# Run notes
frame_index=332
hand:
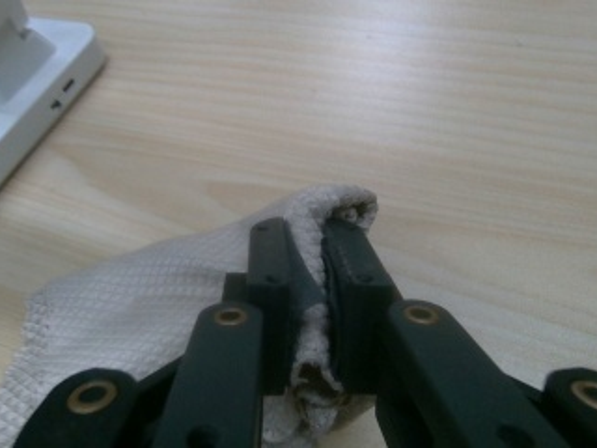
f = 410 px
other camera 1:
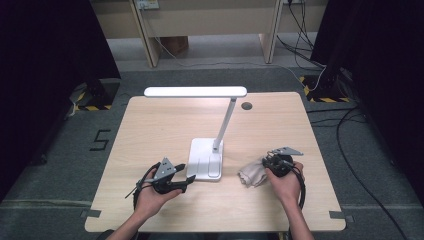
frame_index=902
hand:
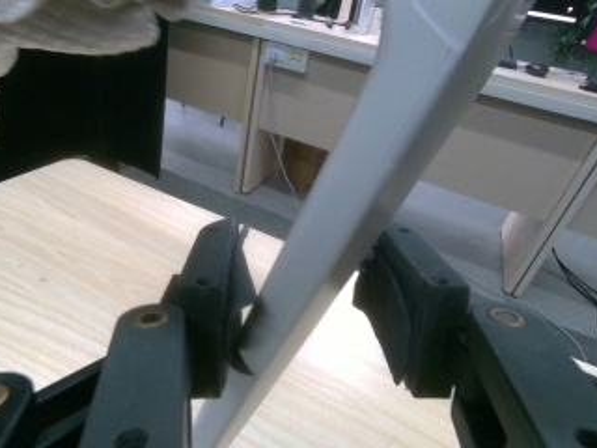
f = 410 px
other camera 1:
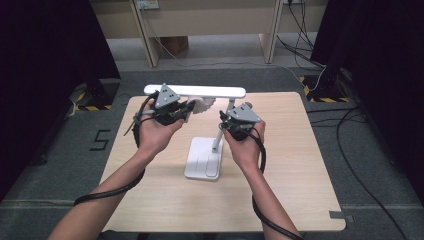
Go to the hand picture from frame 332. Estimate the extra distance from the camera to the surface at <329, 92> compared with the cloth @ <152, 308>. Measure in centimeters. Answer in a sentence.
Measured from the camera, the surface at <329, 92> sits behind the cloth @ <152, 308> by 9.8 centimeters.

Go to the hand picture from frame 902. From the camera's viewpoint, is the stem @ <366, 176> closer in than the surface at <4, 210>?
yes

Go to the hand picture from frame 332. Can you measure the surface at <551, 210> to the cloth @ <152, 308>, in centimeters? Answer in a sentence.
The vector from the surface at <551, 210> to the cloth @ <152, 308> has a length of 14.2 centimeters.

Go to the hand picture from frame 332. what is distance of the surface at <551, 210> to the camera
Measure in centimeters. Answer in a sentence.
Looking through the camera, the surface at <551, 210> is about 15.4 centimeters away.

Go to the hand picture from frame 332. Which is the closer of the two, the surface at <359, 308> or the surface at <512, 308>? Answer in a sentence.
The nearer to the camera, of the surface at <359, 308> and the surface at <512, 308>, is the surface at <359, 308>.

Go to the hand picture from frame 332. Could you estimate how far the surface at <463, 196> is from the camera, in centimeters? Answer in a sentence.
The scene depth at the surface at <463, 196> is 15.9 centimeters.

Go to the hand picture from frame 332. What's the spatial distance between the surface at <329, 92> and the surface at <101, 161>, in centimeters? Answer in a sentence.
The distance of the surface at <329, 92> from the surface at <101, 161> is about 11.1 centimeters.

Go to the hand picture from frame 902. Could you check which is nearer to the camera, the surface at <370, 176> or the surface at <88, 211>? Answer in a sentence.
In the depth comparison of the surface at <370, 176> and the surface at <88, 211>, the closer one is the surface at <370, 176>.

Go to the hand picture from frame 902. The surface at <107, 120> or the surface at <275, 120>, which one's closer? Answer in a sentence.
Comparing the surface at <275, 120> and the surface at <107, 120>, the smaller distance from the camera belongs to the surface at <107, 120>.

